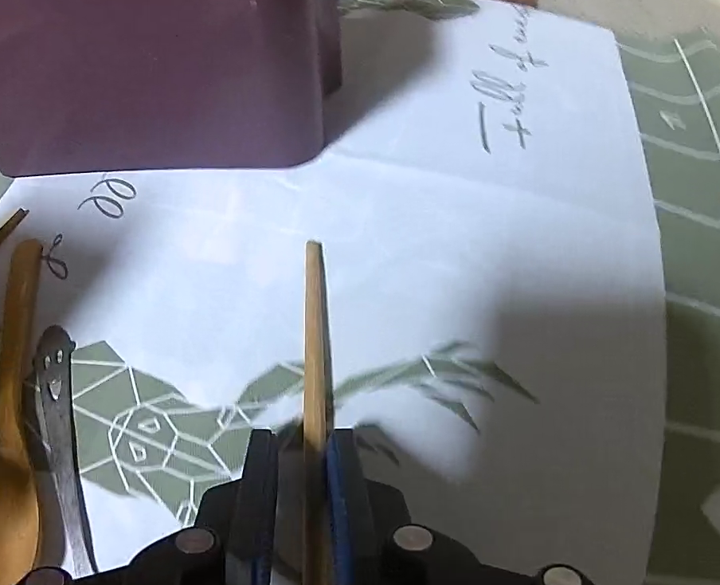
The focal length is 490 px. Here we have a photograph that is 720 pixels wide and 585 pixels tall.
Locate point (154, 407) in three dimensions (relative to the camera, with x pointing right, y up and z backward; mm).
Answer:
(-62, -35, -136)

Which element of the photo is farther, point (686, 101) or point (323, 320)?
point (686, 101)

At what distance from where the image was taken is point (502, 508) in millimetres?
117

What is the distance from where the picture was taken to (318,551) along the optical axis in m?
0.11

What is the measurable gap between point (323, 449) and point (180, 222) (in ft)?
0.34

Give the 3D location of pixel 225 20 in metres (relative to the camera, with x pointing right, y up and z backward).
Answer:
(-0.040, 0.088, -0.136)

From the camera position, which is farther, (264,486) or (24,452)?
(24,452)

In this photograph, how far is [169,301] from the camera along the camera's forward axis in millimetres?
158

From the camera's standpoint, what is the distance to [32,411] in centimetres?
13.5

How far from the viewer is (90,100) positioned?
164mm

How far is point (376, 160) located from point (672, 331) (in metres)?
0.13

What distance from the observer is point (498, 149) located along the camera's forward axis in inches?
7.65

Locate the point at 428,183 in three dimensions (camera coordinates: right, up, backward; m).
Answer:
(0.026, 0.041, -0.183)

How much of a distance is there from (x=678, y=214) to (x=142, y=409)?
21.5 centimetres

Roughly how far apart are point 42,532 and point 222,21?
17.0 centimetres

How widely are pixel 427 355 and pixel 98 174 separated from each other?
0.550 ft

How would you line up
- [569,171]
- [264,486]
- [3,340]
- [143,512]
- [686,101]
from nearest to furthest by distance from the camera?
[264,486] → [143,512] → [3,340] → [569,171] → [686,101]

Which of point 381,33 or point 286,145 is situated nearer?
point 286,145

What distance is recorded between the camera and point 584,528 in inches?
4.41

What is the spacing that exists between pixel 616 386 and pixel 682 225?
0.278ft

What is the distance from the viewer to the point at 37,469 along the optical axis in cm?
12.3

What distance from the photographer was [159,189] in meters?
0.19

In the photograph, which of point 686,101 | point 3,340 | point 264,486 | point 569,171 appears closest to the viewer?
point 264,486
